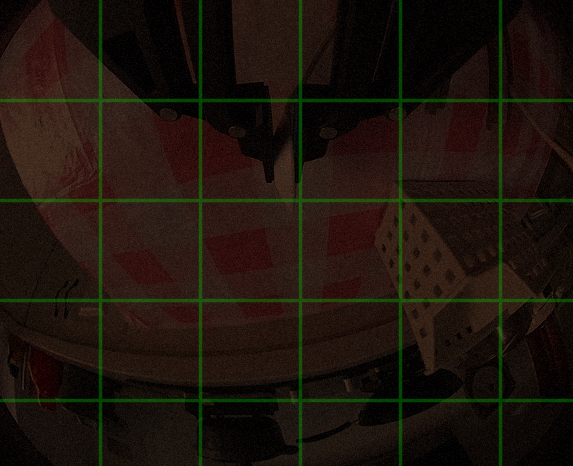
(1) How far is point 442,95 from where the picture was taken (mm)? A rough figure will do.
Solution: 114
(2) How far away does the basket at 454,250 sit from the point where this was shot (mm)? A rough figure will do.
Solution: 108
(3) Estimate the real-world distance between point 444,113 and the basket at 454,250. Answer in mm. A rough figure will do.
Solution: 113
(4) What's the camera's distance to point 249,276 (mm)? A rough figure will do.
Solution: 230
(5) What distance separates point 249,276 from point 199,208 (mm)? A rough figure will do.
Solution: 98
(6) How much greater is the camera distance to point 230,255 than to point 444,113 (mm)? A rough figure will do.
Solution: 76
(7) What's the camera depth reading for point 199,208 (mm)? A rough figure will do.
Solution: 162
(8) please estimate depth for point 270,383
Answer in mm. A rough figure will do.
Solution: 297
